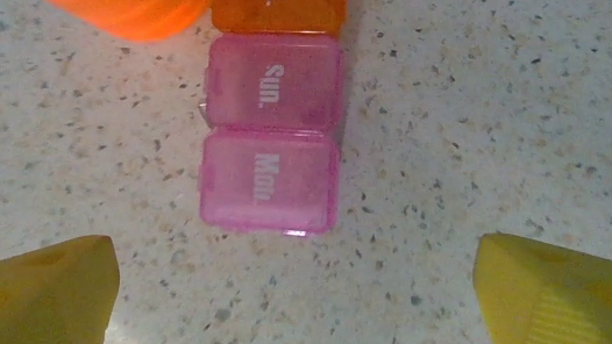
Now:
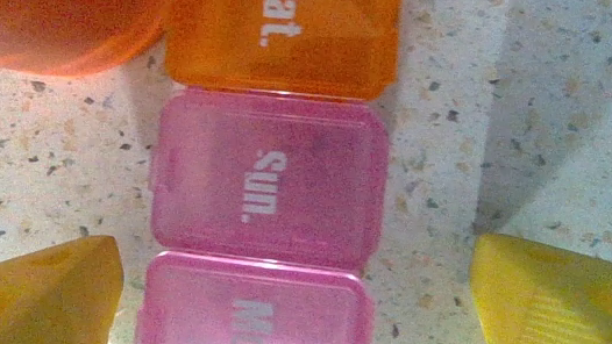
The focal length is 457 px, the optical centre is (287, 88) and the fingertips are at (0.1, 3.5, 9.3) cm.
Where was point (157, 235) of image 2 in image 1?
[209, 121]
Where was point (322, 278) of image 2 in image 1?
[306, 138]
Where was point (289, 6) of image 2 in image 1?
out of view
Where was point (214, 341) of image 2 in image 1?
[245, 180]
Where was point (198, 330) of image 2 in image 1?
[235, 175]
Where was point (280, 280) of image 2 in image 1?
[282, 141]
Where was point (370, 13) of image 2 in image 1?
out of view
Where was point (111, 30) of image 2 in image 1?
[174, 4]
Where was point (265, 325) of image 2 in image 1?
[274, 168]
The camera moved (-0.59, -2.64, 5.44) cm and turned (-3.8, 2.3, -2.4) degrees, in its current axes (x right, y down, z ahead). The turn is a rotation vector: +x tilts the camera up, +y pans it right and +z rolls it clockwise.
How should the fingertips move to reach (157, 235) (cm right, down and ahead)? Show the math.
In image 1: (209, 121)
Lens distortion: small
Without the rotation = (209, 121) rotated by (3.8, -2.3, 2.4) degrees = (189, 87)
Parallax in y = 87 - 235 = -148 px
Pixels from centre = 87 - 88 = -1 px
Depth = (focal length * move down - pixels from centre * move ahead) / parallax = (457 * (-2.64) - (-1) * 5.44) / (-148) = (-1206.48 - (-5.44)) / (-148) = -1201.04 / (-148) = 8.1 cm
Right of the camera = (x - centre x) * depth / focal length = (157 - 287) * 8.1 / 457 = -2.3 cm
Down from the camera = (y - centre y) * depth / focal length = (235 - 88) * 8.1 / 457 = 2.6 cm
From the fingertips = (right, down, depth) - fingertips = (-2.3, 2.6, 8.1) - (0.1, 3.5, 9.3) = (-2.4, -0.9, -1.2) cm
Would the fingertips close on that exact spot? maybe
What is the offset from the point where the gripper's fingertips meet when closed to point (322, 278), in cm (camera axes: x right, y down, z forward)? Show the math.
In image 1: (306, 138)
Lens distortion: small
Without the rotation = (306, 138) rotated by (3.8, -2.3, 2.4) degrees = (286, 108)
Parallax in y = 108 - 278 = -170 px
Pixels from centre = 108 - 88 = 20 px
Depth = (focal length * move down - pixels from centre * move ahead) / parallax = (457 * (-2.64) - 20 * 5.44) / (-170) = (-1206.48 - 108.8) / (-170) = -1315.28 / (-170) = 7.7 cm
Right of the camera = (x - centre x) * depth / focal length = (322 - 287) * 7.7 / 457 = 0.6 cm
Down from the camera = (y - centre y) * depth / focal length = (278 - 88) * 7.7 / 457 = 3.2 cm
From the fingertips = (right, down, depth) - fingertips = (0.6, 3.2, 7.7) - (0.1, 3.5, 9.3) = (0.5, -0.3, -1.6) cm
Would the fingertips close on that exact spot? yes
